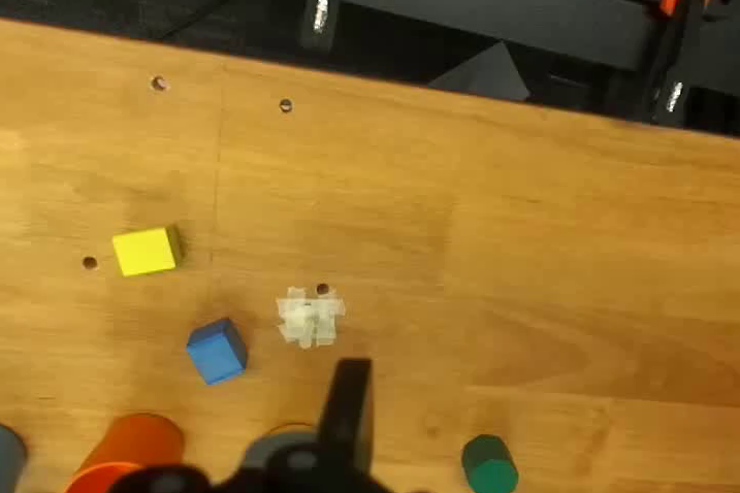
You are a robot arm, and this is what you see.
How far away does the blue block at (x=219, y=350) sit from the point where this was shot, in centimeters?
Close to 52.7cm.
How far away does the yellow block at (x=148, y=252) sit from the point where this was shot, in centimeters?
Close to 49.7cm.
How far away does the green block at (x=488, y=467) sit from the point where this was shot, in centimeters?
Close to 58.1cm.
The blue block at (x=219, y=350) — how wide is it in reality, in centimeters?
Best guess: 3.7cm.
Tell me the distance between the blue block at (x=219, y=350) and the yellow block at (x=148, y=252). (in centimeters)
Roughly 8.2cm.
